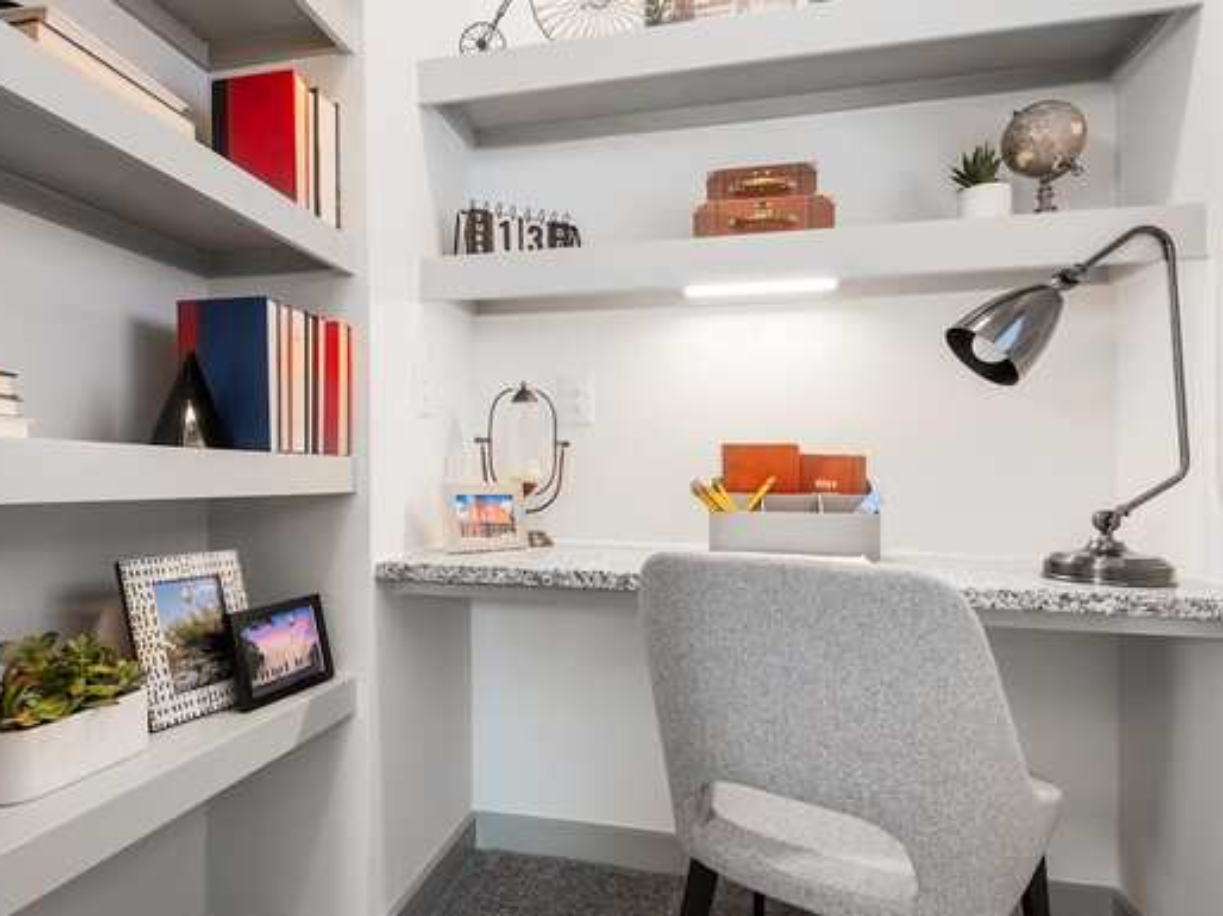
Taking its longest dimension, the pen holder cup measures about 0.9 ft.
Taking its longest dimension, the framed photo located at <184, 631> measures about 0.7 ft.
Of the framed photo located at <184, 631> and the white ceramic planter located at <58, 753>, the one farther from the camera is the framed photo.
